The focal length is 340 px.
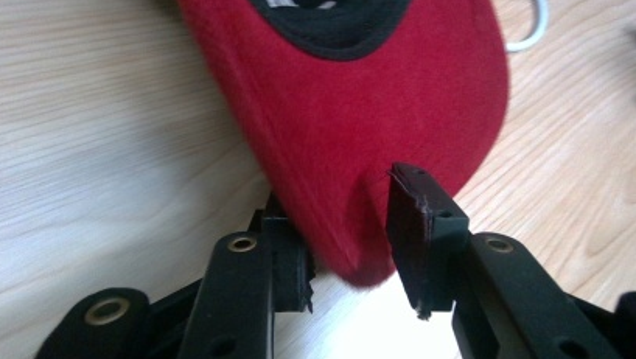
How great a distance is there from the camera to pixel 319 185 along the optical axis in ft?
0.343

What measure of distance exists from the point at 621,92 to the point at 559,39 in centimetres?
6.2

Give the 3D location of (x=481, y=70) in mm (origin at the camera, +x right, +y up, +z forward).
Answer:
(95, 63, 195)

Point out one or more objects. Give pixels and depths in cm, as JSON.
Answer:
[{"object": "red cap", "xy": [363, 109], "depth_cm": 14.5}]

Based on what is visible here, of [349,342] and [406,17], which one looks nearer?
[349,342]

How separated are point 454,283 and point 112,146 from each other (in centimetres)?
11.3

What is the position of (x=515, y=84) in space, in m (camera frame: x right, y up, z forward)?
(0.121, 0.058, 0.206)

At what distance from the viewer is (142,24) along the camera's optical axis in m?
0.134

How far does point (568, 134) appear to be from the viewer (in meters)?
0.207

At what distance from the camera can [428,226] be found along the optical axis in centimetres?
7.4

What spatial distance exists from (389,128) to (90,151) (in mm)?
114

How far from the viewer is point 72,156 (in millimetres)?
108

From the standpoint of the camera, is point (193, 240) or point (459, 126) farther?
point (459, 126)

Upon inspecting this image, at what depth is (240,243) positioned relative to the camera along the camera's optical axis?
2.89 inches

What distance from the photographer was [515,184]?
6.86 inches

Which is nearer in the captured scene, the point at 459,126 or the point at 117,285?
the point at 117,285

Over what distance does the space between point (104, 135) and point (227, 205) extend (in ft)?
0.155

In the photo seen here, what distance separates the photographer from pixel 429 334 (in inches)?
5.06
